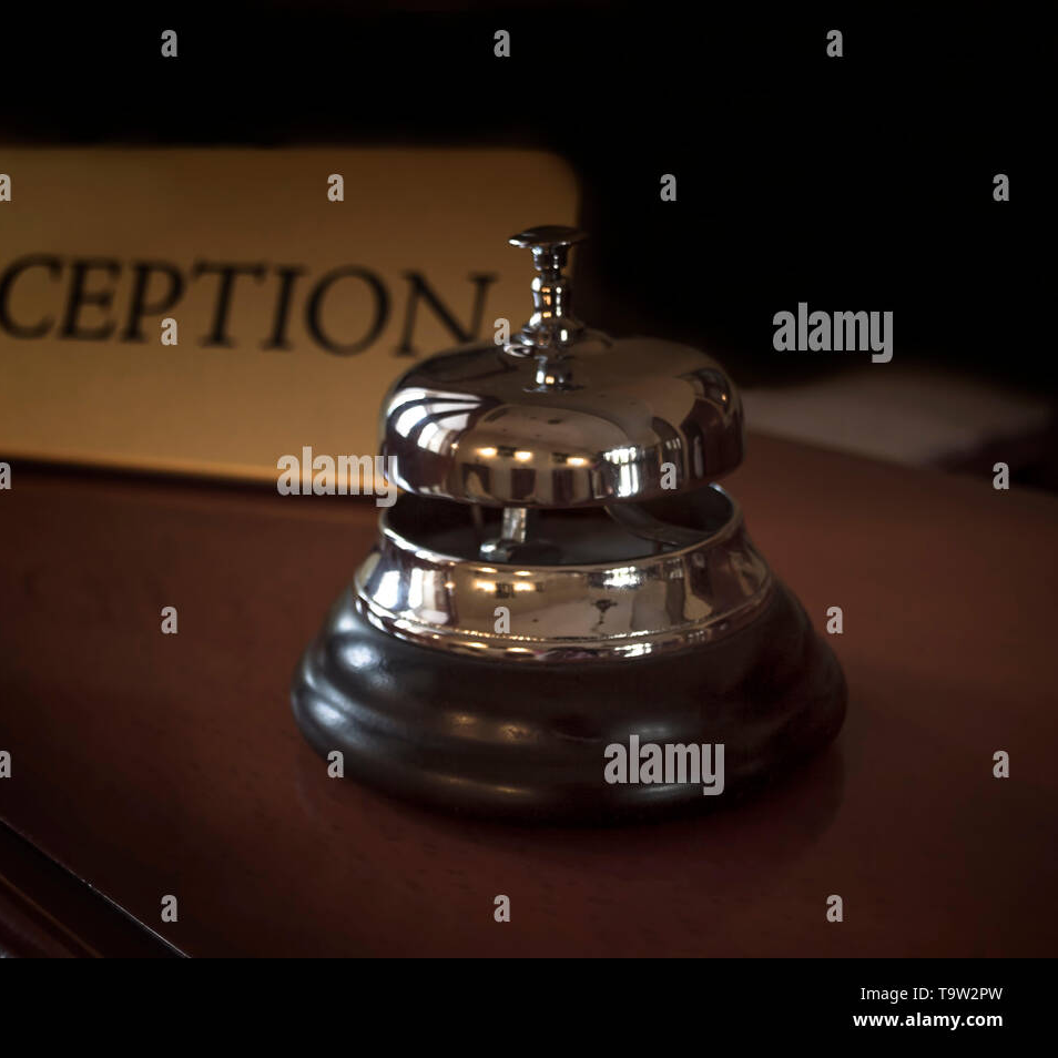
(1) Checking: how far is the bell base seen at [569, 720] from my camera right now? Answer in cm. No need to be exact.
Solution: Roughly 29 centimeters.
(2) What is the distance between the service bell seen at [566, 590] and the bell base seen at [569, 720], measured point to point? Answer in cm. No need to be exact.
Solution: Roughly 2 centimeters.
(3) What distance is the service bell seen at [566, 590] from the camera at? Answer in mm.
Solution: Roughly 297 millimeters.
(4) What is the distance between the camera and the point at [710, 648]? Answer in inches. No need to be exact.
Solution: Roughly 12 inches.
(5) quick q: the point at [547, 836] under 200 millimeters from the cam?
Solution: No.
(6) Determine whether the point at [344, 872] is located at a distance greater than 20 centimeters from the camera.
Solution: Yes.
